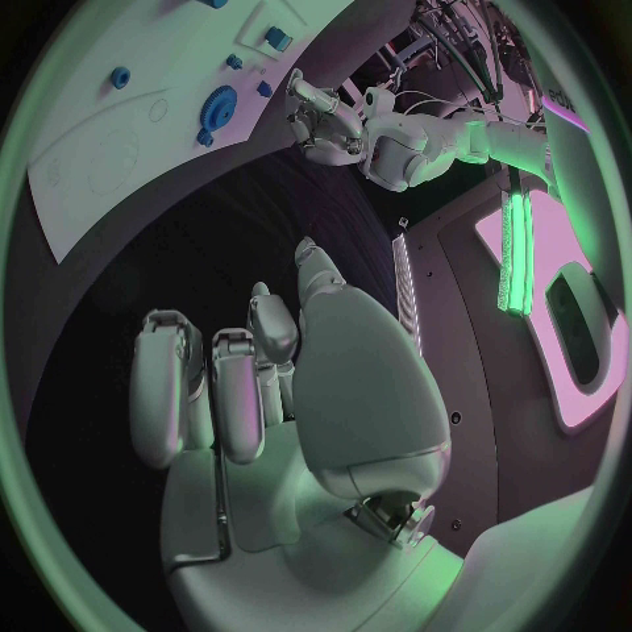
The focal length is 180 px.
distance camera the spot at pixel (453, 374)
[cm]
110.2
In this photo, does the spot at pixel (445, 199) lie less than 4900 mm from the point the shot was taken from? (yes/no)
yes
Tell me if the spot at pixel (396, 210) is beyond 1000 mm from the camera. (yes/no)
yes
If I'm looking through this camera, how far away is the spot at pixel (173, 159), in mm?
168
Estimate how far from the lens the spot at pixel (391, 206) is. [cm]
235.1
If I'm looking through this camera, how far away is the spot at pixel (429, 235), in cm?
215.1
